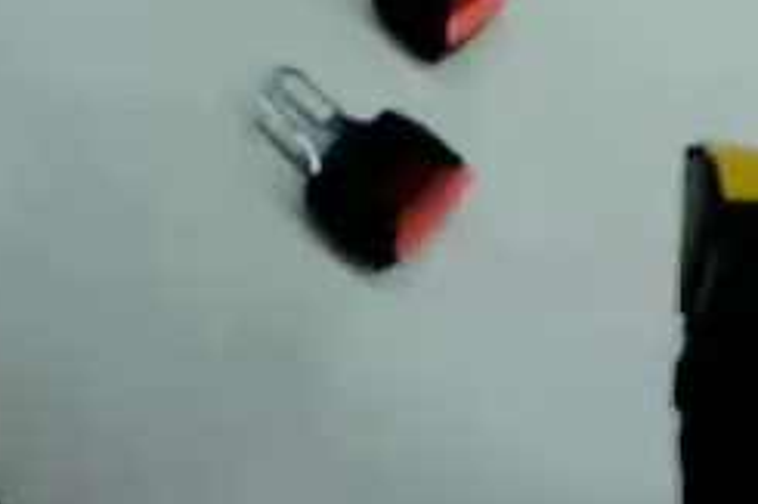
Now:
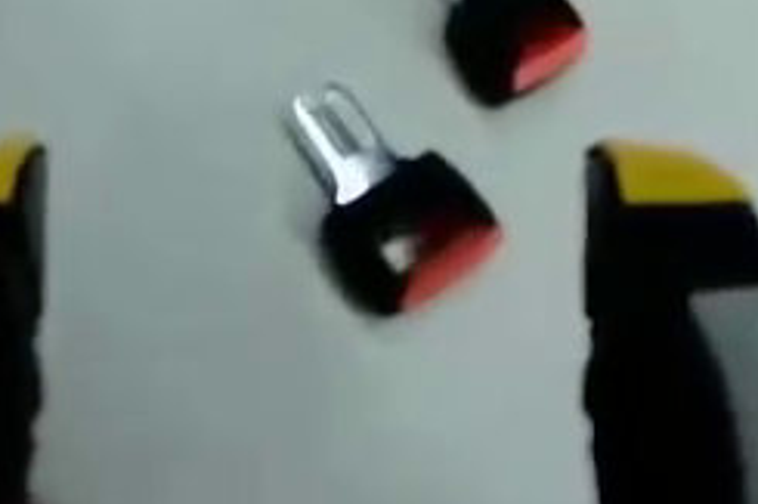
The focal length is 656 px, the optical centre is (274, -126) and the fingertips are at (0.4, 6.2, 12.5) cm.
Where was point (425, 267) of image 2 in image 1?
[406, 218]
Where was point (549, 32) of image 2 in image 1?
out of view
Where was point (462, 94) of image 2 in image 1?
[401, 54]
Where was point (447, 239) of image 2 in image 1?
[420, 189]
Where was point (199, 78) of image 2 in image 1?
[154, 84]
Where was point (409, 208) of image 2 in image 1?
[379, 166]
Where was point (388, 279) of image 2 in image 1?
[374, 234]
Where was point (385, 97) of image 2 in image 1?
[329, 69]
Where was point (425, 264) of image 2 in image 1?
[406, 215]
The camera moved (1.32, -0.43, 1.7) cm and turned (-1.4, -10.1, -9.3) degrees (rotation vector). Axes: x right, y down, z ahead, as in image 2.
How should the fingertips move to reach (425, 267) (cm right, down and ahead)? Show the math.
In image 1: (406, 218)
Lens distortion: too large to triangulate
Depth ≈ 18.0 cm
Right of the camera ≈ 4.9 cm
Down from the camera ≈ 12.7 cm
Offset = (right, down, depth) − fingertips = (4.9, 12.7, 18.0) − (0.4, 6.2, 12.5) = (4.5, 6.5, 5.5) cm
Between the fingers? no
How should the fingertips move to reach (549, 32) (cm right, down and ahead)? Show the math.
In image 1: out of view, so can't triangulate
Depth ≈ 24.6 cm
Right of the camera ≈ 11.2 cm
Down from the camera ≈ 6.5 cm
Offset = (right, down, depth) − fingertips = (11.2, 6.5, 24.6) − (0.4, 6.2, 12.5) = (10.8, 0.3, 12.1) cm
Between the fingers? no
